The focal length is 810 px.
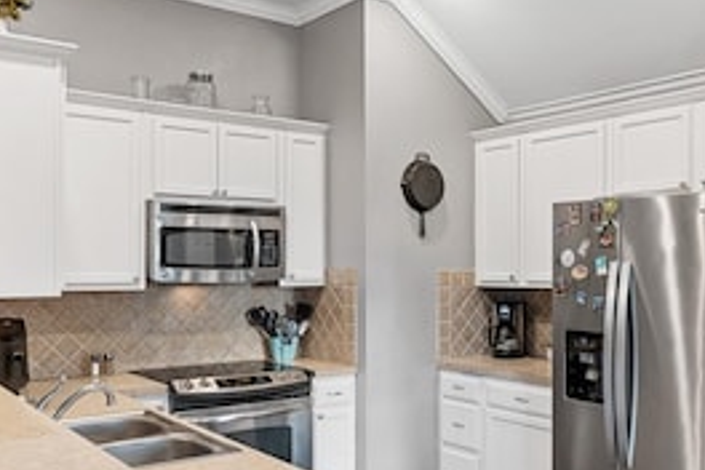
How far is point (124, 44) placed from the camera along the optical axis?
176 inches

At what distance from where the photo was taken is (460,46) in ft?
15.6

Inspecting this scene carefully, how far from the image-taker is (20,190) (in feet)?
11.2

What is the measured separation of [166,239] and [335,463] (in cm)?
147

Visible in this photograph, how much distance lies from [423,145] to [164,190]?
4.83 ft

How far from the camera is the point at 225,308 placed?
4.71 meters

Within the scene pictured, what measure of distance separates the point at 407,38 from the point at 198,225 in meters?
1.59

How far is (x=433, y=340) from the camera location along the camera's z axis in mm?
4657

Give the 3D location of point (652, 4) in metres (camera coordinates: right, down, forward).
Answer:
(1.43, -1.08, 3.76)

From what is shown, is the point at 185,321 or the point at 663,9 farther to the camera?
the point at 185,321

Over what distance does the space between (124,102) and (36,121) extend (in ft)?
2.35

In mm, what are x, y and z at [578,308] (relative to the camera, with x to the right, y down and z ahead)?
(1024, 334, 3546)

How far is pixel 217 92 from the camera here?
4763 mm

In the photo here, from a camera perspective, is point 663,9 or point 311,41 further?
point 311,41

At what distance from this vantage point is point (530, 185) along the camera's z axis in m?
4.48

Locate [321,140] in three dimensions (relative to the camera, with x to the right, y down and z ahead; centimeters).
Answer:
(-16, -54, 473)

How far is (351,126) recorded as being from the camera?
15.0 feet

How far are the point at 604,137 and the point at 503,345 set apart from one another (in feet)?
4.54

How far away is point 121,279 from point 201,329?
0.71 m

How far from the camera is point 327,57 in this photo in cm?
479
